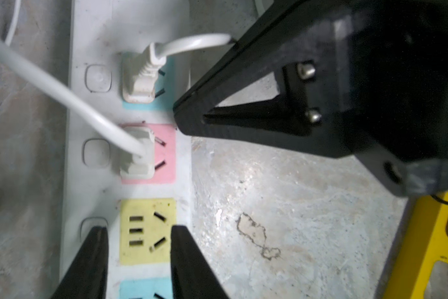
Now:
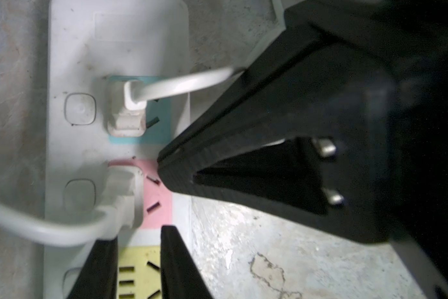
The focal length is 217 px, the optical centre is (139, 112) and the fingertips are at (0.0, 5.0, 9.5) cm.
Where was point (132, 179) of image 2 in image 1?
[144, 137]
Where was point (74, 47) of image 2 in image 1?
[94, 26]
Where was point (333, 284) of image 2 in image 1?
[306, 242]
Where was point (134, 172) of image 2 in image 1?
[147, 130]
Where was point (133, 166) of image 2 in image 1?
[145, 127]
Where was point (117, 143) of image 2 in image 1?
[129, 109]
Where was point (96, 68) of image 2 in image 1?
[112, 45]
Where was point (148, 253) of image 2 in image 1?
[155, 205]
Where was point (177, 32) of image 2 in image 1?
[180, 20]
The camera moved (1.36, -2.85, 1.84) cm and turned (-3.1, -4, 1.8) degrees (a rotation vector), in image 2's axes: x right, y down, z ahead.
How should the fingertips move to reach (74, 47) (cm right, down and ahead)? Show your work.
Match in image 1: (94, 26)
Lens distortion: small, but non-square pixels can throw off triangulation
Depth ≈ 12.1 cm
Right of the camera ≈ -3.6 cm
Down from the camera ≈ -3.4 cm
Offset = (right, down, depth) − fingertips = (-3.6, -3.4, 12.1) − (0.0, 5.0, 9.5) = (-3.6, -8.4, 2.6) cm
Between the fingers? no
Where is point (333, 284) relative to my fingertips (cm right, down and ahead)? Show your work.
Match in image 1: (306, 242)
Lens distortion: small
Without the rotation = (306, 242) rotated by (3.1, 4, -1.8) degrees = (330, 228)
Disparity in y = 228 − 284 = -56 px
Pixels from centre = 228 − 112 = 116 px
Depth = (focal length × move down − pixels from centre × move ahead) / disparity = (217 × (-2.85) − 116 × 1.84) / (-56) = (-618.45 − 213.44) / (-56) = -831.89 / (-56) = 14.9 cm
Right of the camera ≈ 13.4 cm
Down from the camera ≈ 11.2 cm
Offset = (right, down, depth) − fingertips = (13.4, 11.2, 14.9) − (0.0, 5.0, 9.5) = (13.4, 6.2, 5.4) cm
Between the fingers? no
